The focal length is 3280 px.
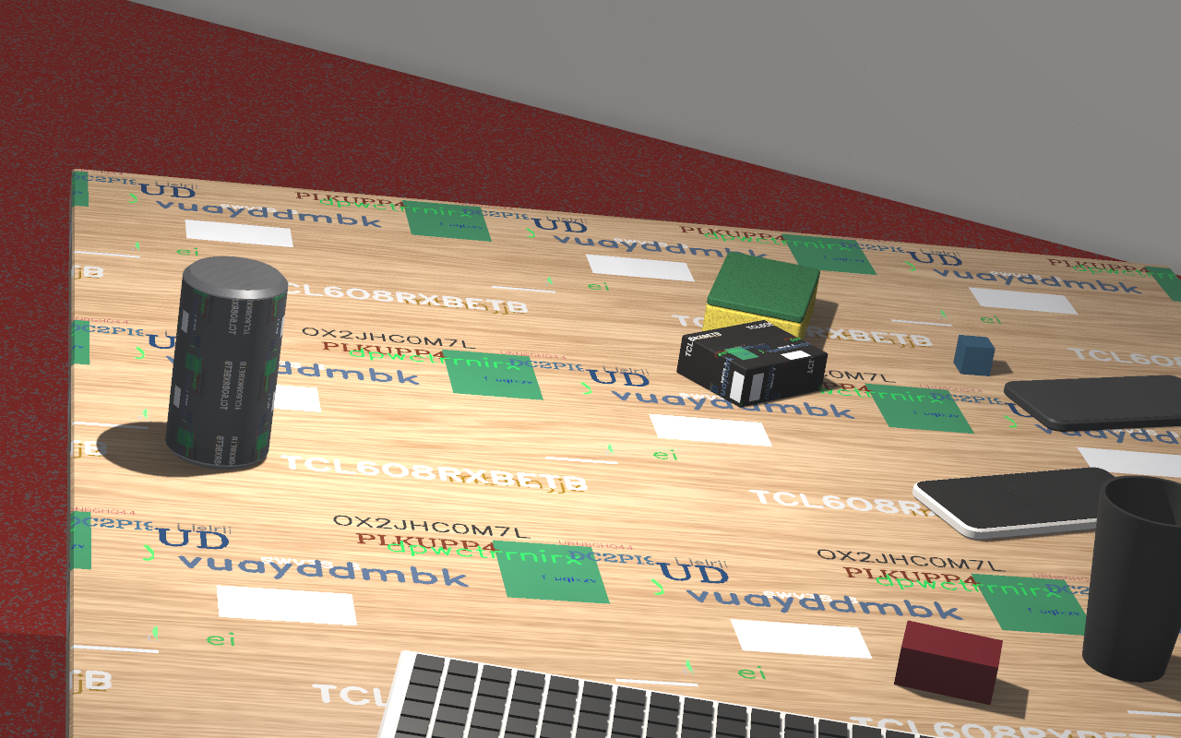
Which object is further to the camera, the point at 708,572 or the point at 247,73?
the point at 247,73

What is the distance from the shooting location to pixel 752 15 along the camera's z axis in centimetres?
549.8

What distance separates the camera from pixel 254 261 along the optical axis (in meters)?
2.073

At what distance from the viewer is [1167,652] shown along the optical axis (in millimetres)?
1975

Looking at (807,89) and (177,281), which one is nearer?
(177,281)

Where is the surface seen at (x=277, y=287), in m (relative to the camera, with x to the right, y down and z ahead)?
(-0.195, -0.051, 2.039)

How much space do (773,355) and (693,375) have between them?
2.32 inches

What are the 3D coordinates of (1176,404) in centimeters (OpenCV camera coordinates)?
(42.9, 2.6, 239.7)

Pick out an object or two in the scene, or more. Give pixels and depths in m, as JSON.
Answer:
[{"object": "can", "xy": [226, 362], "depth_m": 2.036}, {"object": "phone", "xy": [1016, 502], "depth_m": 2.184}]

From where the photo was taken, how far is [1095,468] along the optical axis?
2.260 metres

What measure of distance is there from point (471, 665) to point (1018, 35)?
3.656 meters

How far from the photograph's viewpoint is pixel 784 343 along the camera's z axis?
7.665 ft

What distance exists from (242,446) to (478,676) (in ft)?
1.011

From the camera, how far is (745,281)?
95.60 inches

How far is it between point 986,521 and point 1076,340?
405 mm

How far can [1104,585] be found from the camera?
1959mm

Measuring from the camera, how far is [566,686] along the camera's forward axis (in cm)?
182.5

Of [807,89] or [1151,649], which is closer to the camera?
[1151,649]
